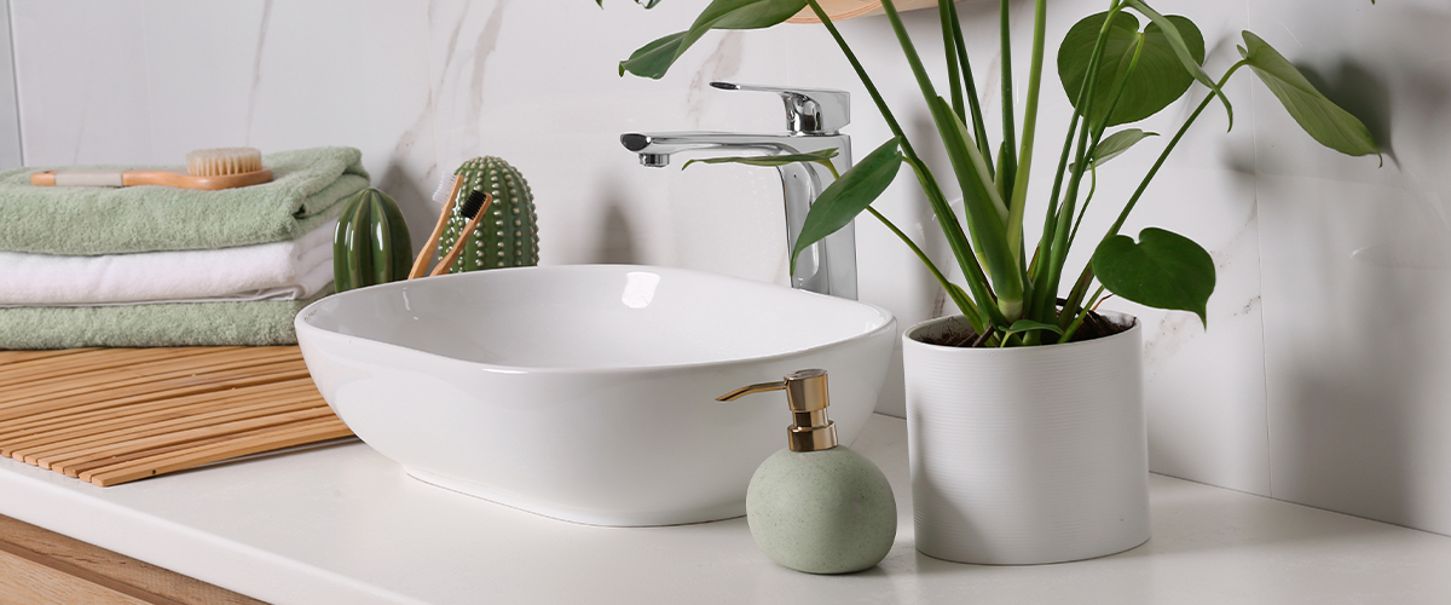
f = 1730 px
Find the depth of the gold pump nozzle. Tell me briefly.
Answer:
Close to 1115 mm.
What's the depth to the white plant pot? Tell me briefly.
Answer:
Estimated at 1106 mm.
Work out how far the point at (1431, 93) is from the camera's viewpoint. Tell me briefly.
Answer:
I'd estimate 1110 mm.
